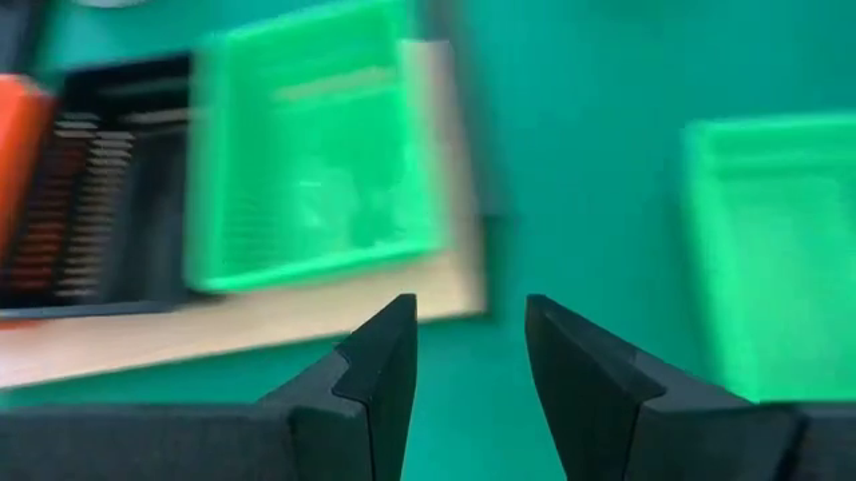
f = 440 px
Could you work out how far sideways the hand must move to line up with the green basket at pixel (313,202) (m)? Left: 0.084 m
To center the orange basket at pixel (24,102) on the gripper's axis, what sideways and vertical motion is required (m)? Left: 0.250 m, then up: 0.048 m
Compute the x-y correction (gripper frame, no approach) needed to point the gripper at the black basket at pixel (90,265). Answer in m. Left: 0.228 m, then down: 0.050 m
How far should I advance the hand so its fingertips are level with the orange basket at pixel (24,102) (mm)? 169 mm
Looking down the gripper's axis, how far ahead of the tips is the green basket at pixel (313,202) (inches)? 6.5 in
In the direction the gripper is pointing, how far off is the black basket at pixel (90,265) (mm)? 155 mm
